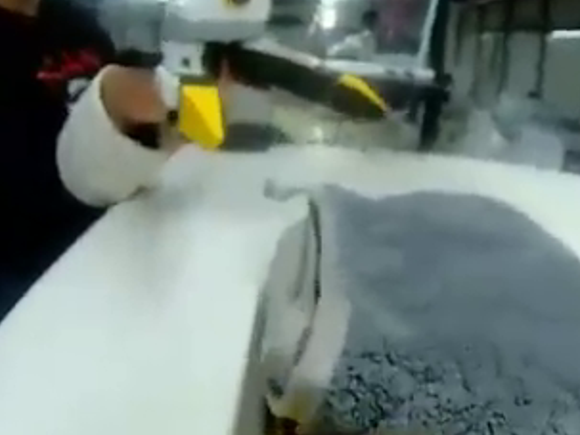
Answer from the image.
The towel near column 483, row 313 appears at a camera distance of 12.3 cm.
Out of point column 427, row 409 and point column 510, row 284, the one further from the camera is point column 510, row 284.
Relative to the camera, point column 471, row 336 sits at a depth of 11.1 cm.
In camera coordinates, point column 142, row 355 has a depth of 18.8 cm.
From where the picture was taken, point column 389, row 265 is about 15.6 cm away.
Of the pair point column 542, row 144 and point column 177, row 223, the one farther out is point column 542, row 144.
